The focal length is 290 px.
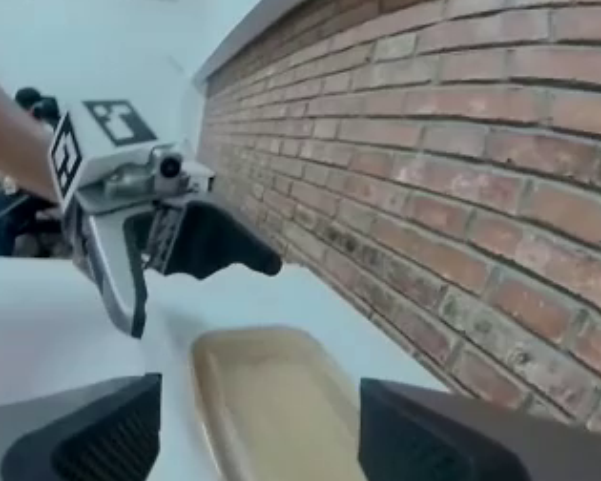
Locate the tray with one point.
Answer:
(275, 426)

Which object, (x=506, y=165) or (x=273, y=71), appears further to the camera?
(x=273, y=71)

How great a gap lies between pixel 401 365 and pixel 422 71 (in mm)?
481

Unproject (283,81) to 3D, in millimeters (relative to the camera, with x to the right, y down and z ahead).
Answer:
(-48, -565, 951)

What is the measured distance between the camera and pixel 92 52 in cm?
173.8

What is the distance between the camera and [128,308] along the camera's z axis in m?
0.134

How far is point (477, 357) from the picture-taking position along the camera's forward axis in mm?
369

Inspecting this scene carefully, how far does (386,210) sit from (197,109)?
222.8cm

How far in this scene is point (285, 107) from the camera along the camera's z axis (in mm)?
928

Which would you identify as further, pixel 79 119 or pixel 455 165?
pixel 455 165

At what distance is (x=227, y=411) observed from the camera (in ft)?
0.658

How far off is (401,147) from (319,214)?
27.7 cm

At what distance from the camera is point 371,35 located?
579mm

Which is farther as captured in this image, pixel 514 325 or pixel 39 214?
pixel 39 214

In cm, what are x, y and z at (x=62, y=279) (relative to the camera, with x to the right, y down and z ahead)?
(-30.1, 5.1, 29.1)

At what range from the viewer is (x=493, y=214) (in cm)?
37.2

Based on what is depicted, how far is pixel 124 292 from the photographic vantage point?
13.9cm

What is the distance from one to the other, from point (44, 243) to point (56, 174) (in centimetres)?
237.6
